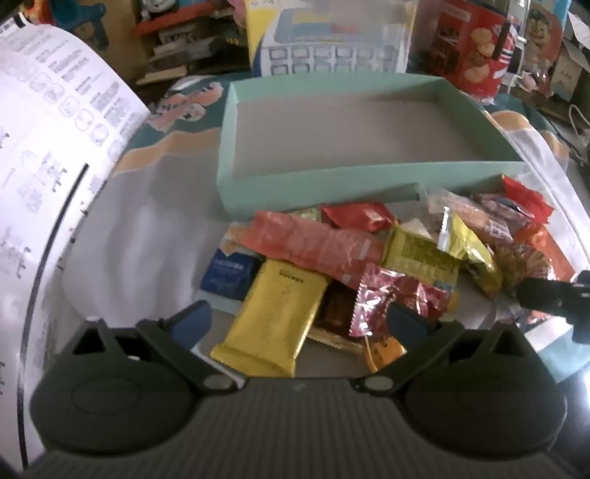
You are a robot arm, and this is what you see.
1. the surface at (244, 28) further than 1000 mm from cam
no
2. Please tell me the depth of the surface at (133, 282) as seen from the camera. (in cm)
I'd say 25.1 cm.
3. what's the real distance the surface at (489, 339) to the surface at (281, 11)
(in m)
My estimate is 0.520 m.
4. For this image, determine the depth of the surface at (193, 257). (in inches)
About 10.5 in.
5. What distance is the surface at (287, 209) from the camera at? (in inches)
Around 11.3 in.
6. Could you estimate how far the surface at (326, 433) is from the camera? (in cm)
I'd say 4.4 cm.
